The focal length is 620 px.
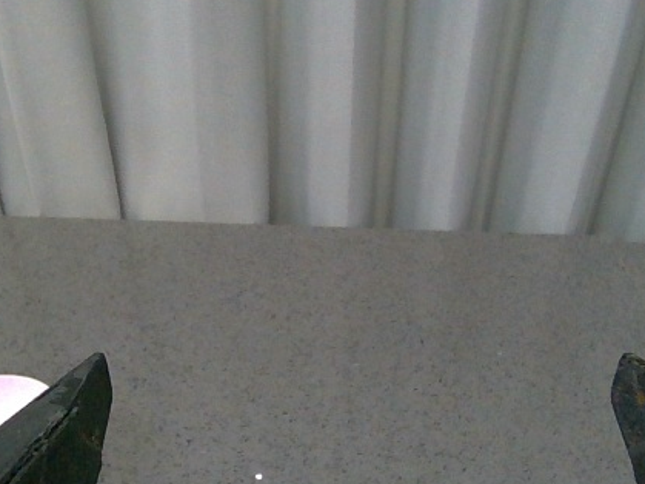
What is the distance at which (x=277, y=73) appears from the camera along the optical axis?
64.6 cm

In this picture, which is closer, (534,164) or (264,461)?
(264,461)

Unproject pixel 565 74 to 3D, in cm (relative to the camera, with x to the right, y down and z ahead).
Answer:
(25.3, -17.5, 64.4)

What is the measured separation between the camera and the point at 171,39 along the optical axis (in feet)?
1.94

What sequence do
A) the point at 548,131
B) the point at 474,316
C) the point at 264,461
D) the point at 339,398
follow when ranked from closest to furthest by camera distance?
the point at 264,461 → the point at 339,398 → the point at 474,316 → the point at 548,131

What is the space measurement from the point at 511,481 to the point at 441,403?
79 millimetres

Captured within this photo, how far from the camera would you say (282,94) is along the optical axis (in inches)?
25.92

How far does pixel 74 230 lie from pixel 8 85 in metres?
0.17

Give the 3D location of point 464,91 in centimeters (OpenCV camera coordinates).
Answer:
(14.6, -15.6, 63.7)

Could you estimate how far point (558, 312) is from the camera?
1.913 ft

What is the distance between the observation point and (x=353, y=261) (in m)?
0.65

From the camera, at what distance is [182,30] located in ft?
1.92

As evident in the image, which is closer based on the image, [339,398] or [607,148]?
[339,398]

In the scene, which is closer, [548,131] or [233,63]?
[233,63]

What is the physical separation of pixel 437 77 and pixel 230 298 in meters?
0.31

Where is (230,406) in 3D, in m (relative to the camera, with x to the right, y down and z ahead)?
(-0.071, 0.125, 0.469)

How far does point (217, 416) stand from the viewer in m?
0.46

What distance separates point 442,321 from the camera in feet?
1.85

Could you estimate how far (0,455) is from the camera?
7.3cm

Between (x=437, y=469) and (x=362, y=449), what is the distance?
0.175 feet

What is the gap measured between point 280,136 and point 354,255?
157 mm

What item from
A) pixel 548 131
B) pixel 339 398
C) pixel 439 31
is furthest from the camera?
pixel 548 131

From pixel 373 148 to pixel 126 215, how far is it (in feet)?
0.98
